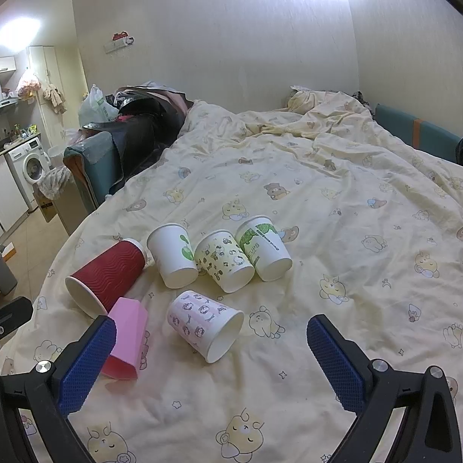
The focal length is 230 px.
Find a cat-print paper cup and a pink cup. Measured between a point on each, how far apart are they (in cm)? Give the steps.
Cat-print paper cup: at (211, 326), depth ≈ 23.4 cm
Pink cup: at (122, 363), depth ≈ 22.3 cm
Offset in the image plane ≈ 10.8 cm
Depth offset = 23.4 - 22.3 = 1.1 cm
Straight-line distance = √(offset in the image plane² + depth offset²) = √(10.8² + 1.1²) = 10.9 cm
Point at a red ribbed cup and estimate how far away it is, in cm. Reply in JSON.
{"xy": [95, 287], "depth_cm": 28.0}
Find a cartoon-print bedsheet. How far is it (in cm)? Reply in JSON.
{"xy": [389, 230], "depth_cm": 36.3}
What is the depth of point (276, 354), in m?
0.251
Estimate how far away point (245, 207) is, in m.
0.494
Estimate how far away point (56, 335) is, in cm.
27.3
